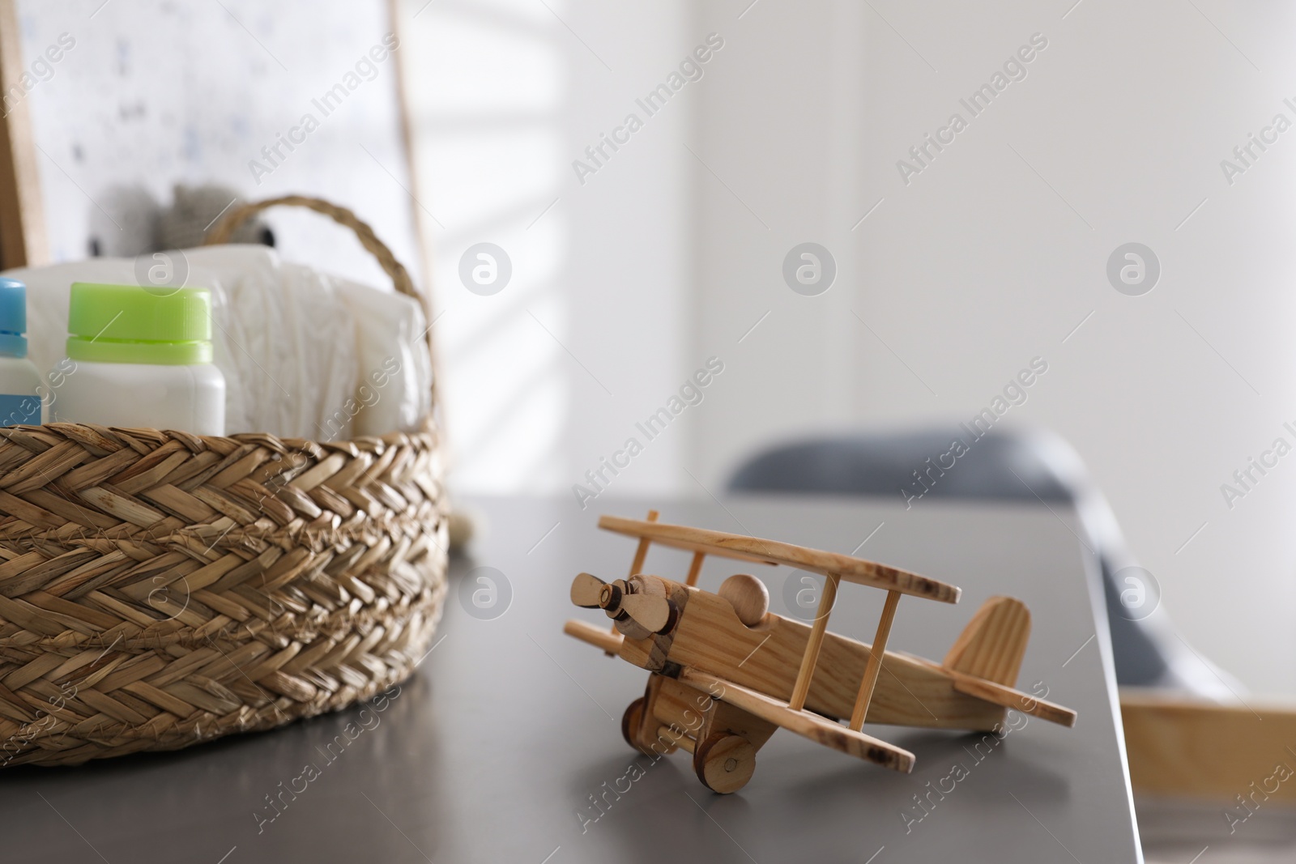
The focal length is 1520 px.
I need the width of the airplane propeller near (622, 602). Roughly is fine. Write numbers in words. thirteen millimetres
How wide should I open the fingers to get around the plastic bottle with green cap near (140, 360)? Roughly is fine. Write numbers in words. sixty-six millimetres
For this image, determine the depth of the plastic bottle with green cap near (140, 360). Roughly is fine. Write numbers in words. five hundred ninety-four millimetres
